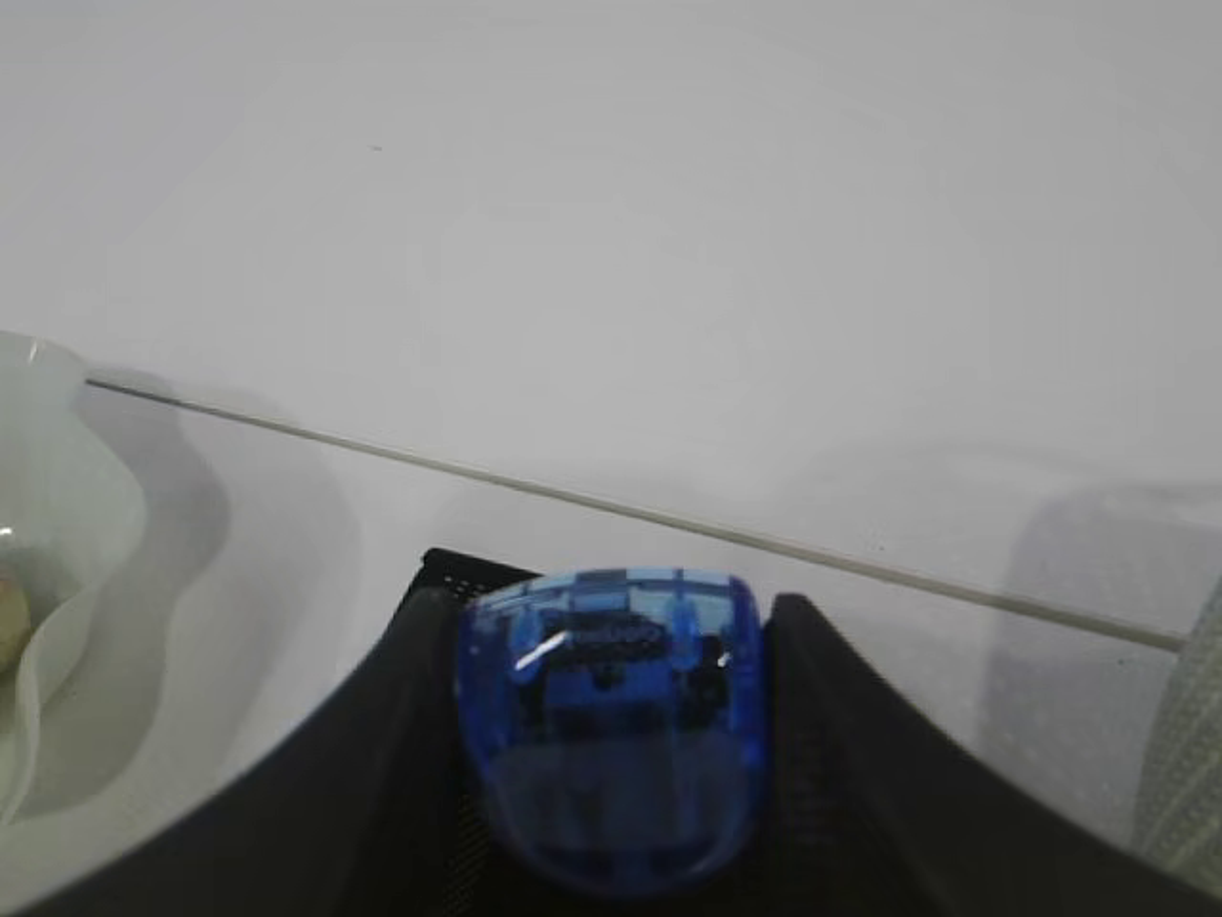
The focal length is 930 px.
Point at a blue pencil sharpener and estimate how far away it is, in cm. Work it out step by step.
Location: (611, 717)
Endpoints: (464, 744), (769, 724)
Apparent size = √((769 − 464)² + (744 − 724)²) = 306 px
Real size ≈ 3.5 cm
Distance from the camera = focal length × real size / apparent size = 930 × 3.5 / 306 = 10.6 cm
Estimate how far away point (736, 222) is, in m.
0.391
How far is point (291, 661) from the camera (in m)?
0.272
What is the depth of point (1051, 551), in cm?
27.9
